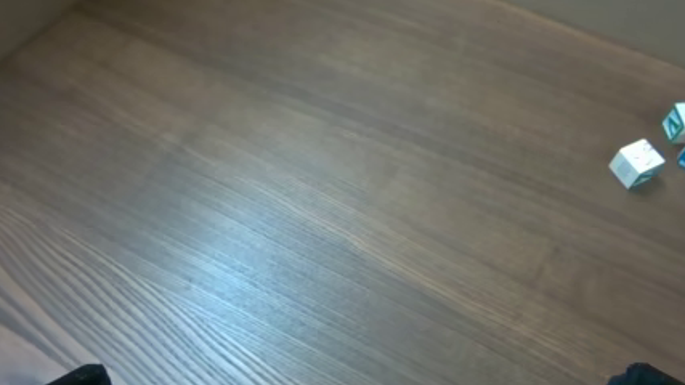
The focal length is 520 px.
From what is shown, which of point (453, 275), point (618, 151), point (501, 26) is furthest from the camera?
point (501, 26)

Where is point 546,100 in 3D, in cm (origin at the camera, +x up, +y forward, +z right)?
(10.0, 55.5, 22.1)

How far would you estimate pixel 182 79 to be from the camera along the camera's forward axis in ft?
1.953

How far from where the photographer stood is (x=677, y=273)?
0.444 meters

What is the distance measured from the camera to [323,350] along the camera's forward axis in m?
0.427

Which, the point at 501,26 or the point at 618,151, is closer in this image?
the point at 618,151

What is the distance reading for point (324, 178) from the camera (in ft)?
1.689

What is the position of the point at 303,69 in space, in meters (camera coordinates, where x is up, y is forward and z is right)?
(0.138, 0.594, -0.042)

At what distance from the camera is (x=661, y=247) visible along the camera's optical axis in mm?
458

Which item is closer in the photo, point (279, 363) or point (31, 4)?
point (279, 363)

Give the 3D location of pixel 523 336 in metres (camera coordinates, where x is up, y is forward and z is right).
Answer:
(-0.120, 0.422, 0.151)

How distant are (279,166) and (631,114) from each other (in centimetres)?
37.5

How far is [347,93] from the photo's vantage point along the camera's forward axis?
1.878ft

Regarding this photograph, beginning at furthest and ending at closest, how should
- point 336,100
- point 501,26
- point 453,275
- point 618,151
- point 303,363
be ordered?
point 501,26 → point 336,100 → point 618,151 → point 453,275 → point 303,363

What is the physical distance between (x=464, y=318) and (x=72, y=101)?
0.473m

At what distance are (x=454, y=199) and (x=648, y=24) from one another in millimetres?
308

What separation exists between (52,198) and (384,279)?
33.4cm

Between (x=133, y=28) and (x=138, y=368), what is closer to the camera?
(x=138, y=368)

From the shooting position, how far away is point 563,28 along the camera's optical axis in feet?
2.012

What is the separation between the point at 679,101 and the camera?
547 millimetres

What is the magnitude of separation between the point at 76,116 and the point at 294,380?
14.76 inches

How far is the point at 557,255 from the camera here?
0.459 meters

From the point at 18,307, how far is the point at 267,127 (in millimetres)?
279
